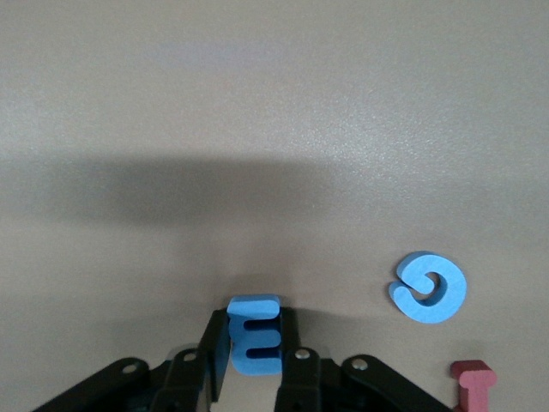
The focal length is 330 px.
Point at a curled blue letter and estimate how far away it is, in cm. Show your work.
Location: (427, 287)
Opposite edges: (397, 275), (462, 302)
Size in pixels = sqrt((462 - 397)**2 + (302 - 275)**2) = 70 px
True size ~ 3.2 cm
Depth = focal length * true size / size in pixels = 330 * 3.2 / 70 = 15.1 cm
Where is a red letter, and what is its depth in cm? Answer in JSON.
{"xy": [473, 377], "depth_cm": 15.2}
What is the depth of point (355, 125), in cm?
14.7
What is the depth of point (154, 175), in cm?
15.1
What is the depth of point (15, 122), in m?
0.149
